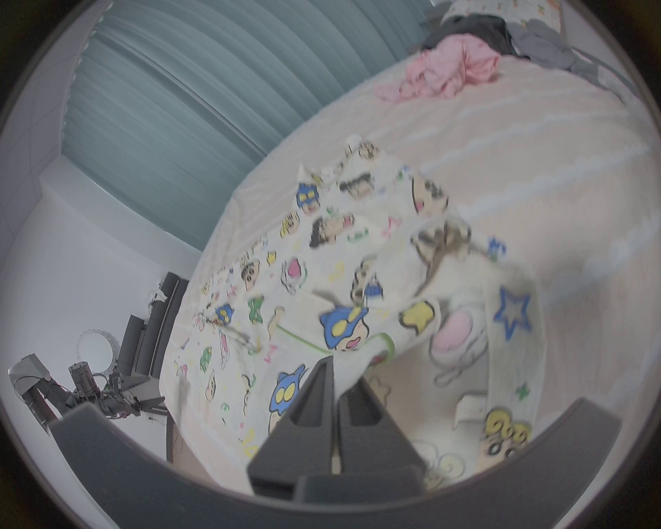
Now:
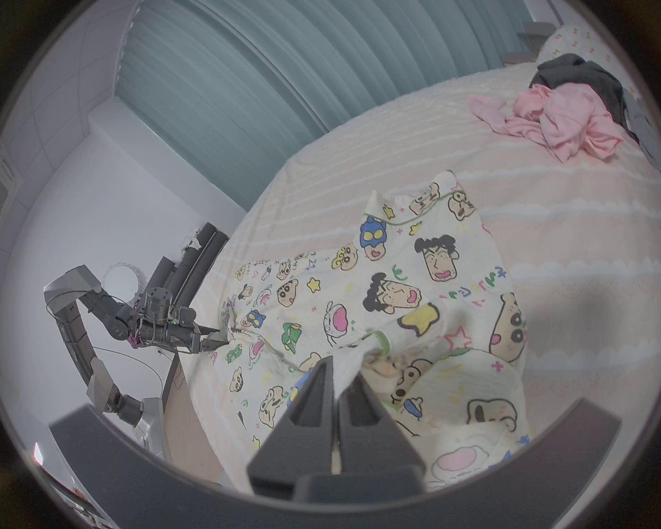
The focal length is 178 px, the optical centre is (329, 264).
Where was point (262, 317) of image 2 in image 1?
[231, 310]
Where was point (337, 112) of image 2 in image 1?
[271, 136]
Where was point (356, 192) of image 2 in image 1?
[293, 184]
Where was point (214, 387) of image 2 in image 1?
[199, 405]
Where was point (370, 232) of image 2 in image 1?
[304, 194]
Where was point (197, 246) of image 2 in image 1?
[163, 298]
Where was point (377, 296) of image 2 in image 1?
[320, 235]
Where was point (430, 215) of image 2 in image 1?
[347, 166]
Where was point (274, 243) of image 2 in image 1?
[232, 252]
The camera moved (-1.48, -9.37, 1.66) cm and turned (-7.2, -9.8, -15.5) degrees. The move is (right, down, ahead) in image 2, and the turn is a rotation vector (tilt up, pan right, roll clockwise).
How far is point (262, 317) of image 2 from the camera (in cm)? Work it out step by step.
In image 1: (231, 310)
Lens distortion: too large to triangulate
Depth ≈ 30.3 cm
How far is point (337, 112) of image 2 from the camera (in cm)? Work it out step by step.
In image 1: (271, 136)
Lens distortion: too large to triangulate
Depth ≈ 100.6 cm
